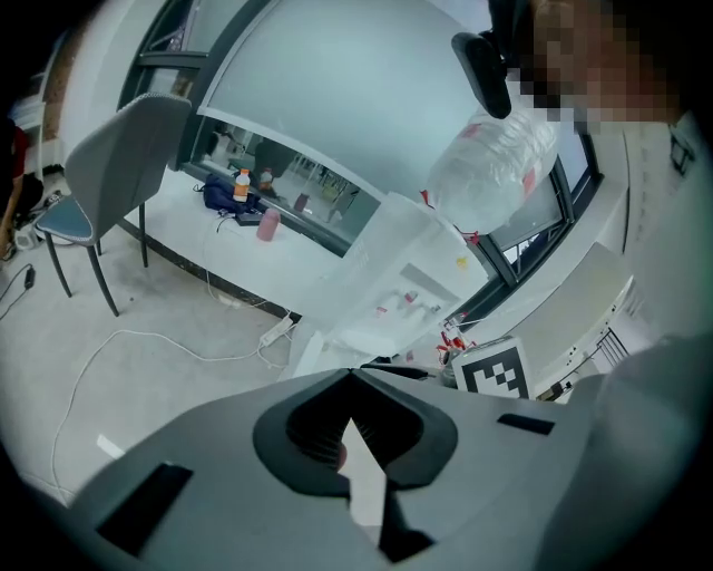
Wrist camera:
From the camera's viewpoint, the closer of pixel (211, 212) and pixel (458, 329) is pixel (211, 212).
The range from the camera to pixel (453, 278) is 37.2 cm.
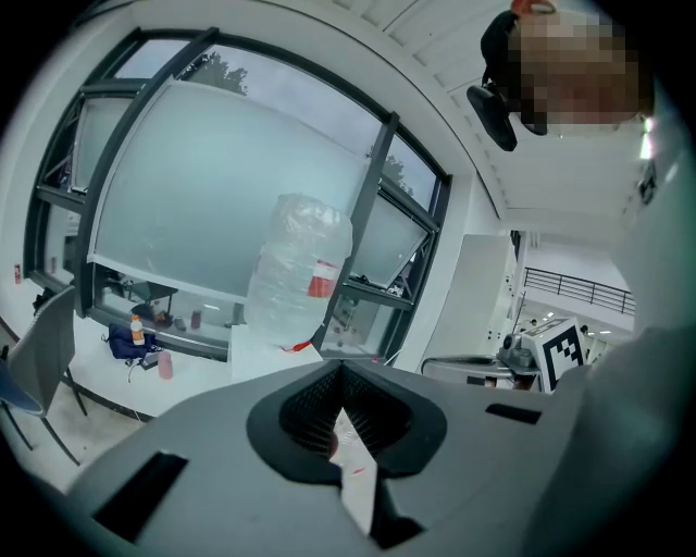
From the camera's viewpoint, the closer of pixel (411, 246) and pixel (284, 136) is pixel (284, 136).
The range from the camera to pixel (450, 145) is 114.2 cm.
